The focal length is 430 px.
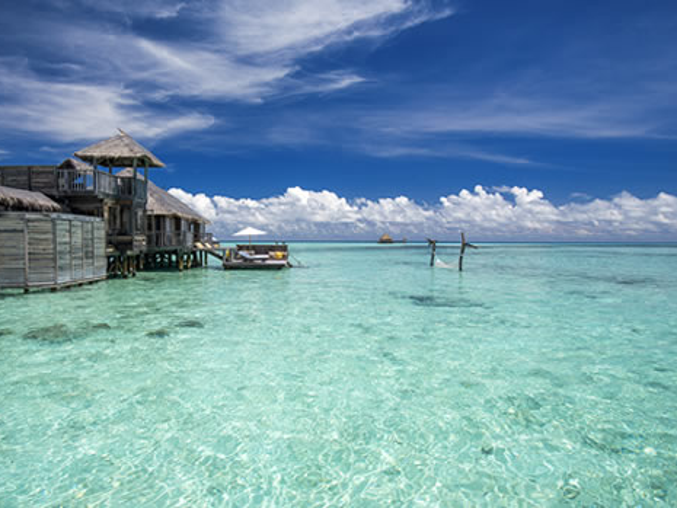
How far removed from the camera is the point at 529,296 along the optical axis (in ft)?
64.9

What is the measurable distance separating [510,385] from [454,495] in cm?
370

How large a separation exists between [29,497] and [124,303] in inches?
486

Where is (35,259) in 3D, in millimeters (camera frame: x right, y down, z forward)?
(-12211, 246, 16519)

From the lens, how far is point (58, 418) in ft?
18.5

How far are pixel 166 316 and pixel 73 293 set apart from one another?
696 centimetres

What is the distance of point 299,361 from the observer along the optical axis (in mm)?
8814

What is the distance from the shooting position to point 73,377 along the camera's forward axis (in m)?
7.23

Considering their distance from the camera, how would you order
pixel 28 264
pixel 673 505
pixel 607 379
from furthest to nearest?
pixel 28 264, pixel 607 379, pixel 673 505

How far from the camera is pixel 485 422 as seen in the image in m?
6.08

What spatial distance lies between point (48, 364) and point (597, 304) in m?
18.3

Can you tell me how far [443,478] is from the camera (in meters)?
4.70

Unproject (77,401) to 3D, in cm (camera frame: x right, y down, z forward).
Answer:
(-395, 223, 625)

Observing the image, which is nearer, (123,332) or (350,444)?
(350,444)

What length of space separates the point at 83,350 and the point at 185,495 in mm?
6261

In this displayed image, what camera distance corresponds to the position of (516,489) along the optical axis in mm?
4495

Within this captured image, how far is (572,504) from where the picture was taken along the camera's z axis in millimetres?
4286

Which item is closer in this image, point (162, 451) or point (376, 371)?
point (162, 451)

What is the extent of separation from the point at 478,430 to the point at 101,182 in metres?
20.9

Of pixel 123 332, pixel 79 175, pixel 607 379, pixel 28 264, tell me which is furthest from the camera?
pixel 79 175

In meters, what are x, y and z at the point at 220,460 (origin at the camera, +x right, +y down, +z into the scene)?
(-1.36, 2.38, 4.85)

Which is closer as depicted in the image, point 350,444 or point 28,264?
point 350,444

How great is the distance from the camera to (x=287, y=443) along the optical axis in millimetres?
5350
